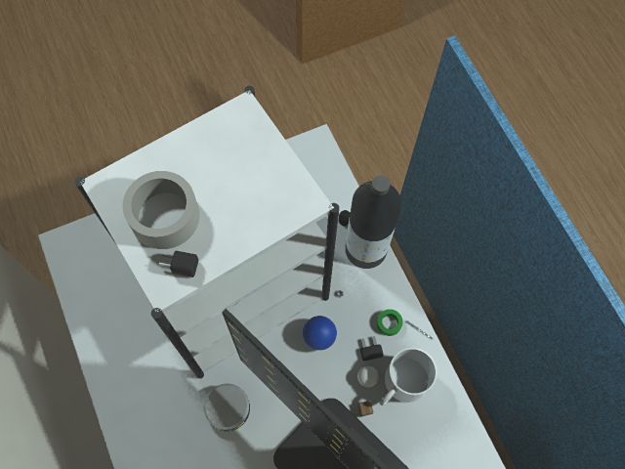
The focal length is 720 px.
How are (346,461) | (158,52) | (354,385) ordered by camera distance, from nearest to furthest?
(346,461)
(354,385)
(158,52)

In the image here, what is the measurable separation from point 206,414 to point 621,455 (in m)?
0.866

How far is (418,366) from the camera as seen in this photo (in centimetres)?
139.7

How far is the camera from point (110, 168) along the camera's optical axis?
1.056 metres

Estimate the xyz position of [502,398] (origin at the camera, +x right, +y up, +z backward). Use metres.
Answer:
(0.547, -0.471, -2.073)

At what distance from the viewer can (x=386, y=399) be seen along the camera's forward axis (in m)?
1.307

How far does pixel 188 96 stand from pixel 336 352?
1571 millimetres

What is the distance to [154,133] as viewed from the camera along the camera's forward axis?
2.631m

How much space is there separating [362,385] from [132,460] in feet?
1.484

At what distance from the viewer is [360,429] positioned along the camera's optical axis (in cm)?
134.6

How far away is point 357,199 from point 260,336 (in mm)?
354

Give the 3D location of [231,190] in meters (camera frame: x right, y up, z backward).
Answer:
(-0.118, 0.065, -1.045)

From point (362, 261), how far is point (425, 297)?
1.025 meters

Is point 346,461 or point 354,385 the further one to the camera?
point 354,385

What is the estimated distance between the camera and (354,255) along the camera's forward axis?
1428 mm

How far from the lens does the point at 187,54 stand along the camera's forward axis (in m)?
2.761

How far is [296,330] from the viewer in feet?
4.674

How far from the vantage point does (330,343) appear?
4.493 feet

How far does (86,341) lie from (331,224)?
0.625 meters

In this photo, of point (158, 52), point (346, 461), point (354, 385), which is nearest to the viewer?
point (346, 461)

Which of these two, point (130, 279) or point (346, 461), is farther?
point (130, 279)

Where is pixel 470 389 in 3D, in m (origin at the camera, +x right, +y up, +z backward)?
(0.504, -0.495, -2.299)
